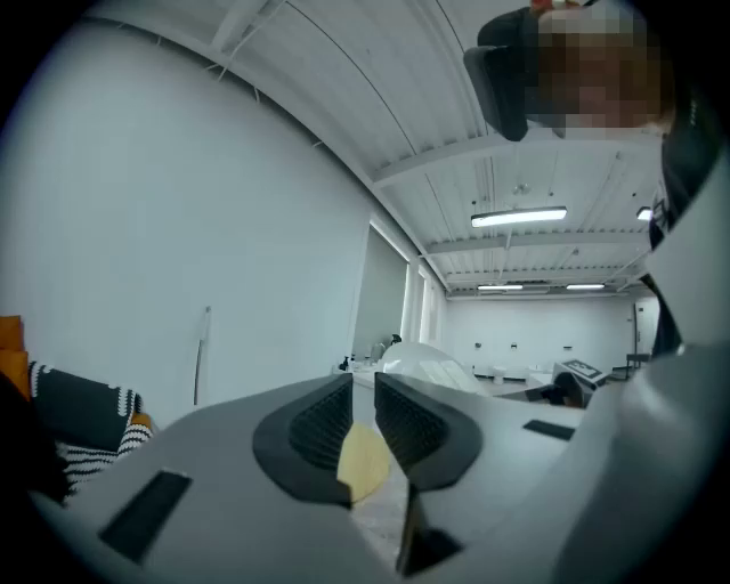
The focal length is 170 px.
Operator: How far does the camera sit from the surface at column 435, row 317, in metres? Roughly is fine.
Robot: 3.6
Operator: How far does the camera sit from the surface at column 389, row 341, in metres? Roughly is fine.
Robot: 2.2
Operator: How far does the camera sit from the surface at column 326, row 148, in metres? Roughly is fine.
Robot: 1.2
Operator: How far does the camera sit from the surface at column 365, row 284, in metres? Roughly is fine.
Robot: 1.8
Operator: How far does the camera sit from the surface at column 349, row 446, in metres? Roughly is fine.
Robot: 0.5
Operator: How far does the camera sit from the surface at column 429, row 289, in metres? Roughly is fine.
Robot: 3.3
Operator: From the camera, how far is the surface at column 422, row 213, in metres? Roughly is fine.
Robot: 2.1
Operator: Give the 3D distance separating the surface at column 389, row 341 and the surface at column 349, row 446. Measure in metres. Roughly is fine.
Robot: 1.7
